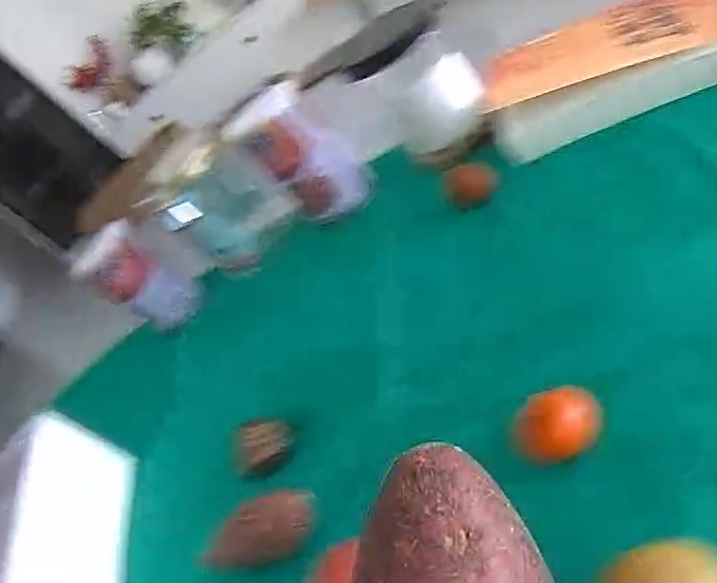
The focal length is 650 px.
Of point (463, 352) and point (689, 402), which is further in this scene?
point (463, 352)

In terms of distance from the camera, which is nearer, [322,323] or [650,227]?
[650,227]

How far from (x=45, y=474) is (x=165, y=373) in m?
0.18

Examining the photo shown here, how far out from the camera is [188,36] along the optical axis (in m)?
2.84

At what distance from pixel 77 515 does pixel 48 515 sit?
29mm

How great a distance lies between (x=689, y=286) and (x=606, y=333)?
5.2cm

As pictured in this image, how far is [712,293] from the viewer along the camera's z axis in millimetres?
301

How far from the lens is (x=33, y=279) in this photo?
4.27 meters

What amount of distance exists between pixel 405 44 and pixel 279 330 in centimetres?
24.8

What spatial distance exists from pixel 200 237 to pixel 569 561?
1.477ft

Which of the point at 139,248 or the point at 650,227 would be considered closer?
the point at 650,227

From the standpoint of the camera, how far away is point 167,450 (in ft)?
1.77

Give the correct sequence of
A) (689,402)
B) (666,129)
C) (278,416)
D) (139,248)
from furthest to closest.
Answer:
(139,248)
(278,416)
(666,129)
(689,402)

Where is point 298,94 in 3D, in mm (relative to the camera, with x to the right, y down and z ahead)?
(-54, -173, 547)

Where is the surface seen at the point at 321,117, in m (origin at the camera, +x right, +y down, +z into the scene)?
(-0.035, -0.155, 0.564)

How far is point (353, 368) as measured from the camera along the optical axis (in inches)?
17.40

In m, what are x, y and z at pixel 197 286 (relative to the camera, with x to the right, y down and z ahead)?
(-0.172, -0.011, 0.689)

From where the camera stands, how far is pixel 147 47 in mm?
2872

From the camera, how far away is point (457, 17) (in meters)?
2.22

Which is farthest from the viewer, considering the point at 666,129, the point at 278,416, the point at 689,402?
the point at 278,416

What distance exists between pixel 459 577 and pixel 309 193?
49.6 centimetres

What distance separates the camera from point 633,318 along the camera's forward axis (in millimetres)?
323

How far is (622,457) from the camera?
0.28m
